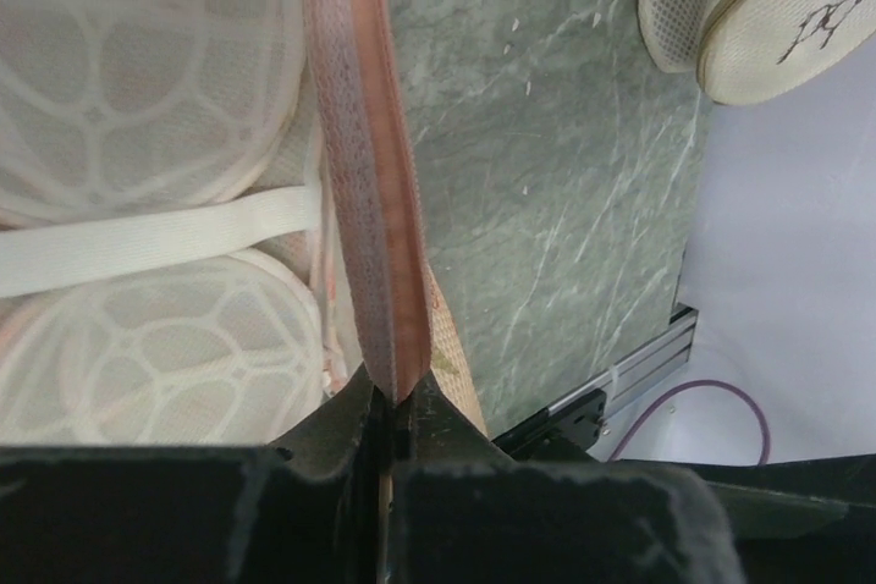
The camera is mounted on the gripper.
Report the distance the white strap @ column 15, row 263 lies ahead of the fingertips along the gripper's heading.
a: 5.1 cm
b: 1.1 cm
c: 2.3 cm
a
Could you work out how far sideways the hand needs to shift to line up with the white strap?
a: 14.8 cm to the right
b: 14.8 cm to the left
b
